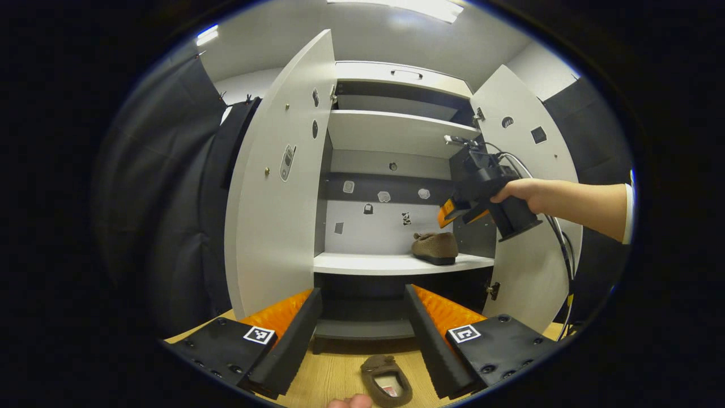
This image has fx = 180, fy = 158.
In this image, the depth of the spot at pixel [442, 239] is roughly 411 mm.
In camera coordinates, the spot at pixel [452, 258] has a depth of 387 mm.
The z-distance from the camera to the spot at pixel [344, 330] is 327 mm.
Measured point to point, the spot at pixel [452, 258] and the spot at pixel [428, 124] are 443 mm apart.
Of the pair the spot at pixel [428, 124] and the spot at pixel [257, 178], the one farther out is the spot at pixel [428, 124].
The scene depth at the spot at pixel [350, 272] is 357 mm.
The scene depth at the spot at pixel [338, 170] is 734 mm.
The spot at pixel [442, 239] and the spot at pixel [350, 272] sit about 239 mm from each other.
